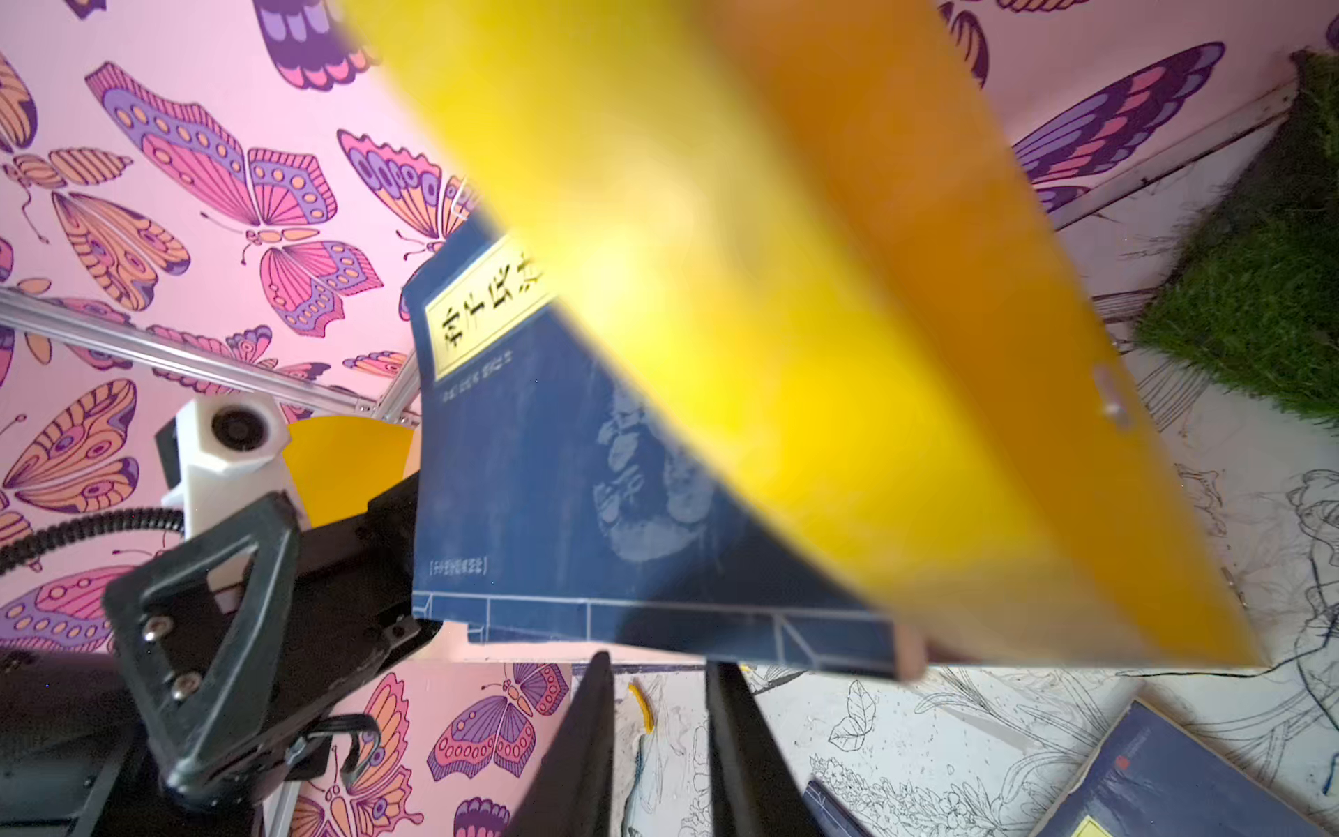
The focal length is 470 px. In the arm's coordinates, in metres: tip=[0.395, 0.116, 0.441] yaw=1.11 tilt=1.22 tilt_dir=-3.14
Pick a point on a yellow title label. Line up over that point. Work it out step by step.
Yellow title label: at (499, 291)
Spot straight below the gripper: (1131, 701)
Offset right in the picture ~ -0.047 m
Offset up in the picture ~ 0.112 m
Picture right, in the arm's axes = (cos(yaw), sin(yaw)) = (cos(1.11), sin(1.11)) = (0.445, 0.896)
Picture up, in the arm's axes = (-sin(yaw), cos(yaw)) = (-0.896, 0.445)
Move = offset right * picture right + offset up * picture up = -0.047 * (0.445, 0.896) + 0.112 * (-0.896, 0.445) = (-0.121, 0.008) m
Goal = tip + move = (0.395, 0.116) + (-0.121, 0.008) = (0.274, 0.124) m
Length of the move = sqrt((-0.121)**2 + 0.008**2) = 0.121 m
Lined up before moving (within 0.02 m)? 0.121 >= 0.02, so no
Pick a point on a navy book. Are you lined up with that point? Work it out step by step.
Navy book: at (583, 536)
Spot straight below the gripper: (1131, 701)
Offset right in the picture ~ -0.024 m
Offset up in the picture ~ 0.032 m
Picture right, in the arm's axes = (cos(yaw), sin(yaw)) = (cos(1.11), sin(1.11)) = (0.445, 0.896)
Picture up, in the arm's axes = (-sin(yaw), cos(yaw)) = (-0.896, 0.445)
Move = offset right * picture right + offset up * picture up = -0.024 * (0.445, 0.896) + 0.032 * (-0.896, 0.445) = (-0.039, -0.007) m
Goal = tip + move = (0.395, 0.116) + (-0.039, -0.007) = (0.356, 0.109) m
Length of the move = sqrt((-0.039)**2 + (-0.007)**2) = 0.040 m
Lined up (within 0.02 m)? 0.040 >= 0.02, so no
